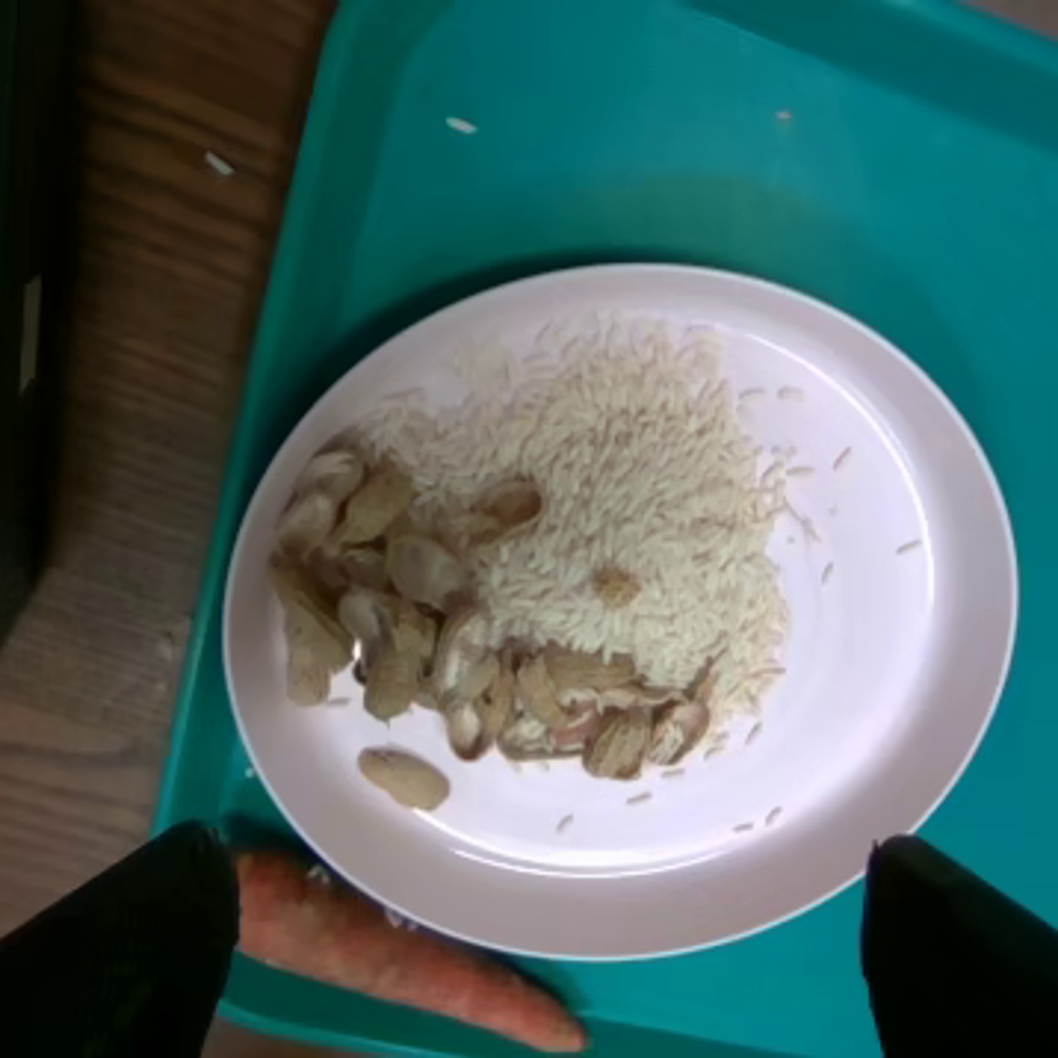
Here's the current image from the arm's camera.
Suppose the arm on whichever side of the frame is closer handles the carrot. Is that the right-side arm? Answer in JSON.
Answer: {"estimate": "no"}
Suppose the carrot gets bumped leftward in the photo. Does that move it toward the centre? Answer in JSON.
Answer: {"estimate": "no"}
